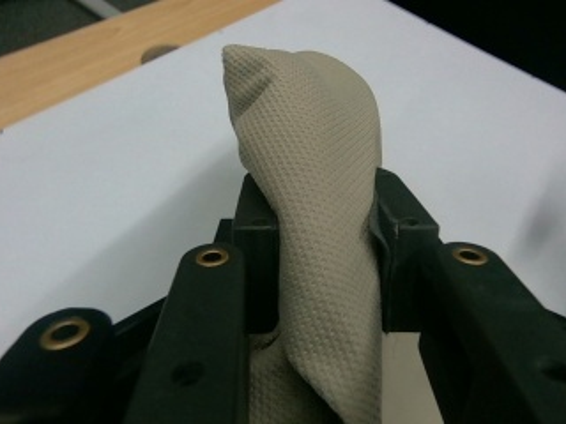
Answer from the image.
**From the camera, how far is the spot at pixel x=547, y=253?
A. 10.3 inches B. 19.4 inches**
A

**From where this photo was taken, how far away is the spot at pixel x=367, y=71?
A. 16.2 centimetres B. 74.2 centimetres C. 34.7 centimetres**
C

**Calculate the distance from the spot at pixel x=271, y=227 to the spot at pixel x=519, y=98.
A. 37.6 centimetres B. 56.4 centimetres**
A

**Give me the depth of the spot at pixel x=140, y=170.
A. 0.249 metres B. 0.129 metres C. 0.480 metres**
A

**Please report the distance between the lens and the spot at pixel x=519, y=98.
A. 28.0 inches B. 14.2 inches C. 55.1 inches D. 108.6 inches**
B

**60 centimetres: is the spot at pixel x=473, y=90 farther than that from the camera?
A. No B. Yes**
A

